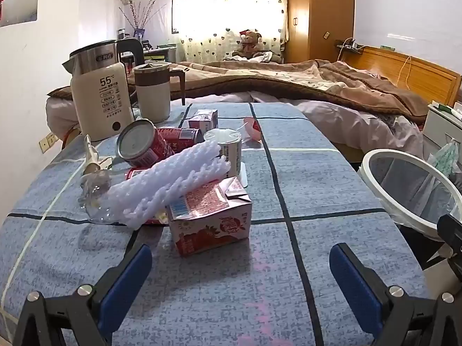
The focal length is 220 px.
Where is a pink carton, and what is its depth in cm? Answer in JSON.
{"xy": [212, 217], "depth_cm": 17.0}
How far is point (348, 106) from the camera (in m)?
0.745
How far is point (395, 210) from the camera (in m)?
0.235
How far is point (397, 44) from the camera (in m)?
1.169
